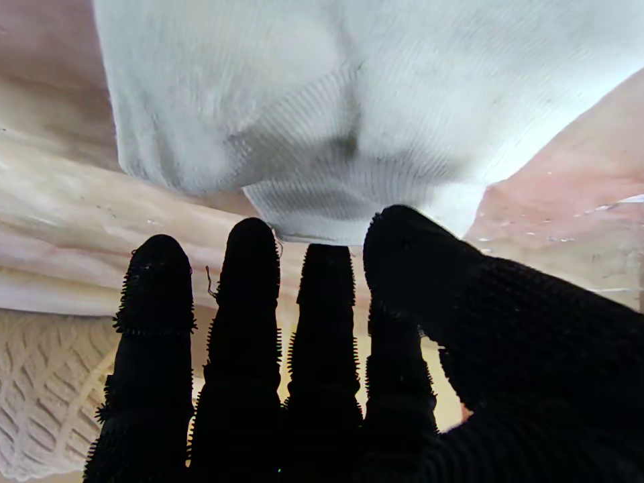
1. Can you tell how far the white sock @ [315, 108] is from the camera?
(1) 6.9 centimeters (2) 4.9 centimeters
(1)
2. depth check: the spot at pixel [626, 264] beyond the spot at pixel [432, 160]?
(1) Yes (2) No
(1)
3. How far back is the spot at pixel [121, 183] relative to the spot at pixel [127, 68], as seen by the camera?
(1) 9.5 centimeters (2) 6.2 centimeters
(2)
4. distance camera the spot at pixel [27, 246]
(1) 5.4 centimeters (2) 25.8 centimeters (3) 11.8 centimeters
(2)
